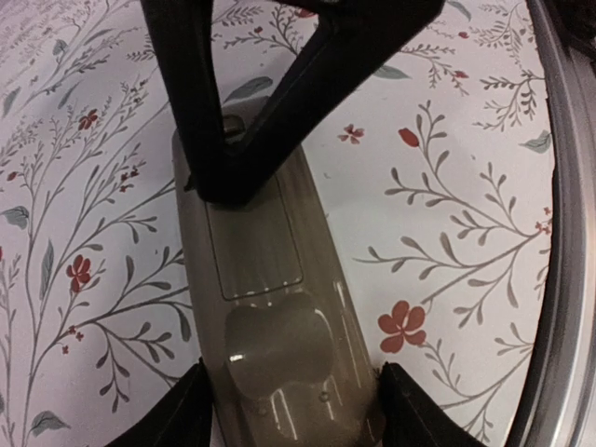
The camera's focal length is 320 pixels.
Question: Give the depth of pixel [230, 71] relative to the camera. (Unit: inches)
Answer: Approx. 5.9 in

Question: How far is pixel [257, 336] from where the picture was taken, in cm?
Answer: Approx. 8.1 cm

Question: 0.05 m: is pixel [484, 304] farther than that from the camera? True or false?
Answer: True

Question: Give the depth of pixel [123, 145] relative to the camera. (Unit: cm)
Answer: Approx. 13.7 cm

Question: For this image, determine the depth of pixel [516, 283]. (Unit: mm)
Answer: Approx. 104 mm

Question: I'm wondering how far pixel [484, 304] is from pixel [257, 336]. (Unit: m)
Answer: Approx. 0.084 m

